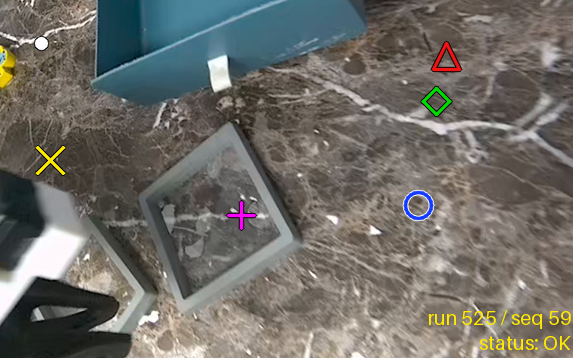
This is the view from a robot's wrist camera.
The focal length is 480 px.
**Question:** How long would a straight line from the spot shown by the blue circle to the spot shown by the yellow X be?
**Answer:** 381 millimeters

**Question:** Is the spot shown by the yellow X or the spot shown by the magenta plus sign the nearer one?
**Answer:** The spot shown by the magenta plus sign

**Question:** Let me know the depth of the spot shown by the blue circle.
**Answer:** 363 millimeters

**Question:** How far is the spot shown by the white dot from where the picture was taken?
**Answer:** 570 millimeters

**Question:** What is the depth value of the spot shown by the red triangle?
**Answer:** 378 millimeters

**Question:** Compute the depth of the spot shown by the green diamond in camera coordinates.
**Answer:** 374 millimeters

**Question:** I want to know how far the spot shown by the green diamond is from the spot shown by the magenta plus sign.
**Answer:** 159 millimeters

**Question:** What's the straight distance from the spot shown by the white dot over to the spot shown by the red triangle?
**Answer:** 469 millimeters

